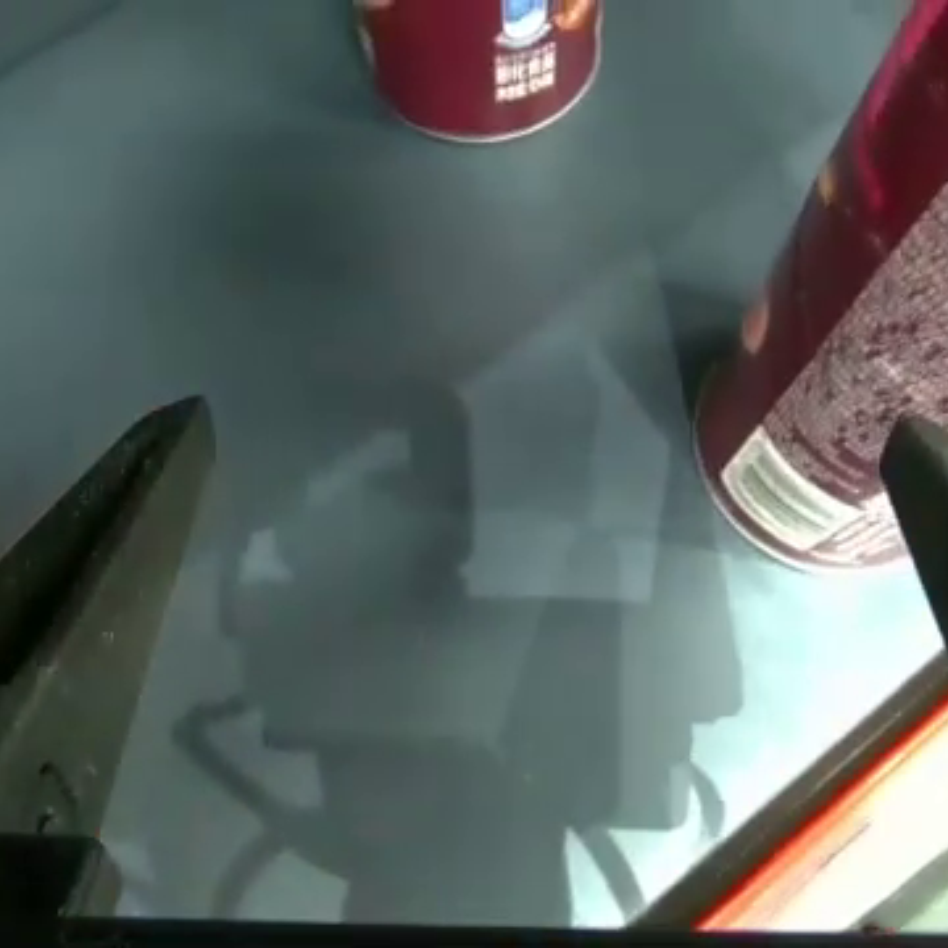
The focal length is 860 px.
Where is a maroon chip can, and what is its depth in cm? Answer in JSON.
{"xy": [483, 61], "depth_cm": 21.7}
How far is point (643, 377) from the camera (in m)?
0.221
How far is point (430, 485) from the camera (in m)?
0.216
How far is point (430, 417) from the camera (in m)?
0.221
